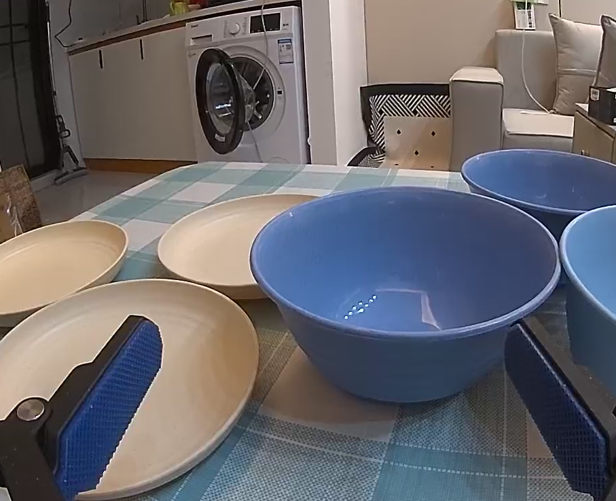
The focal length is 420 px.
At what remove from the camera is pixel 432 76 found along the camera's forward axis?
197.3cm

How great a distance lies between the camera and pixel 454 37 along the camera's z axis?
182.5cm

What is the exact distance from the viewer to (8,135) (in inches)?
82.03

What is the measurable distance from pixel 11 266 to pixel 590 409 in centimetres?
50.6

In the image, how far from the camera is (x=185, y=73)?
2010 millimetres

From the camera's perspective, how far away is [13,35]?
74.89 inches

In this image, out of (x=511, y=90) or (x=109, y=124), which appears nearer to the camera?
(x=511, y=90)

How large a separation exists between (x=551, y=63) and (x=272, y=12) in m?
1.314

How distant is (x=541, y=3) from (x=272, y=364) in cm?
214.4

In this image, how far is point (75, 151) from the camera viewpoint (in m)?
2.573

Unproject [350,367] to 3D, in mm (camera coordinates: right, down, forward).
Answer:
(18, 52, 178)

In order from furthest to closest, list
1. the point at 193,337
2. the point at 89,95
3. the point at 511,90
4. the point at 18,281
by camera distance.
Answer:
the point at 89,95 > the point at 511,90 > the point at 18,281 > the point at 193,337

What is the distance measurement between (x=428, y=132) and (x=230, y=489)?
85.90 inches

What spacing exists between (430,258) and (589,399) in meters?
0.220

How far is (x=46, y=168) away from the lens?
2407 millimetres

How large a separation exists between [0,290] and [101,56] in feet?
8.023

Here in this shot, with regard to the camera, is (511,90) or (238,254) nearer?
(238,254)

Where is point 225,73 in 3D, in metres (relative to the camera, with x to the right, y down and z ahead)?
(-0.379, -0.780, 1.712)

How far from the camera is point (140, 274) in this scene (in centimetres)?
38.3

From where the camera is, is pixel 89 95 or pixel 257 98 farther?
pixel 89 95

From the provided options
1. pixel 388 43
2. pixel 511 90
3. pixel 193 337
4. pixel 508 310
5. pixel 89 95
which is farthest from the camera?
pixel 89 95

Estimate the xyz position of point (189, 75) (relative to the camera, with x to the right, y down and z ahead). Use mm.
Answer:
(-601, -852, 1883)

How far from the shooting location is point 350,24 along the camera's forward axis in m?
1.799
